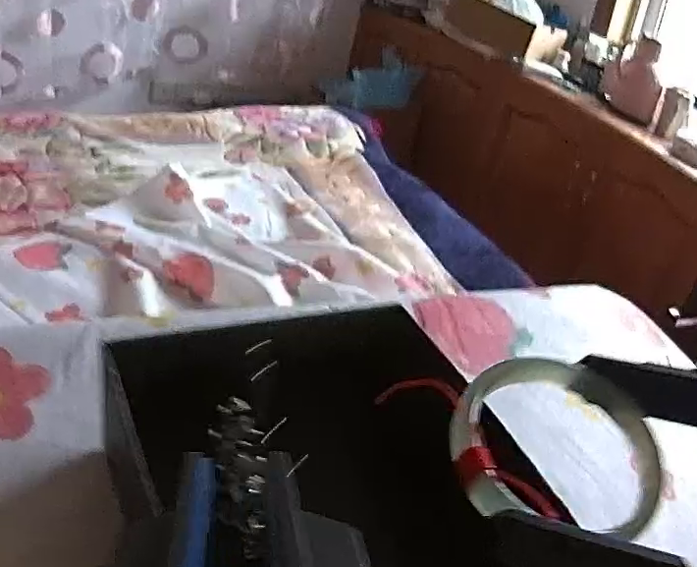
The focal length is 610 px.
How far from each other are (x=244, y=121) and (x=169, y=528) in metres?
1.281

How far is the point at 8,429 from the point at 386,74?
1.780 m

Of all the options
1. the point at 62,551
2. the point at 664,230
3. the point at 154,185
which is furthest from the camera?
the point at 664,230

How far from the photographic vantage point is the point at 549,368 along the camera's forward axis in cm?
18.4

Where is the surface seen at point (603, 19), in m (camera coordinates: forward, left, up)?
(1.748, -0.877, 0.868)

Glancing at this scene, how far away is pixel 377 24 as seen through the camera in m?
2.046

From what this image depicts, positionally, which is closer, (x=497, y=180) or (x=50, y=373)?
(x=50, y=373)

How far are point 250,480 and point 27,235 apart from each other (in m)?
0.789

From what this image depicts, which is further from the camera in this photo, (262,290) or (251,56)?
(251,56)

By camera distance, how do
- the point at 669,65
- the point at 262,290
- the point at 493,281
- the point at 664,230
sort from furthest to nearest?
1. the point at 669,65
2. the point at 664,230
3. the point at 493,281
4. the point at 262,290

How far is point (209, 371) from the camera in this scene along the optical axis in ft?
0.712

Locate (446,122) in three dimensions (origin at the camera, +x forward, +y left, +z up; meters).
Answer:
(1.851, -0.319, 0.505)

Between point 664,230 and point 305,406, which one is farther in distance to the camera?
point 664,230

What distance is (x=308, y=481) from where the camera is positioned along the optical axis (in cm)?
22.7

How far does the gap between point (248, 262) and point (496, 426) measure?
660 millimetres

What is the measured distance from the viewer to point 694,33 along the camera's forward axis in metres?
1.616

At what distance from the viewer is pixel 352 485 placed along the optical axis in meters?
0.229

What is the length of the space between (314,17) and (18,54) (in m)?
1.008

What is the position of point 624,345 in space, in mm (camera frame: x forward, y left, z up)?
(407, -204, -41)

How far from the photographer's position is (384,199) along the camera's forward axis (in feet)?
3.783

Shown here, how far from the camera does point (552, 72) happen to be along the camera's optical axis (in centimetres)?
164.2

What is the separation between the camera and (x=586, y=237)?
1.481 metres

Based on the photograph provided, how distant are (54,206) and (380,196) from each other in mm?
601
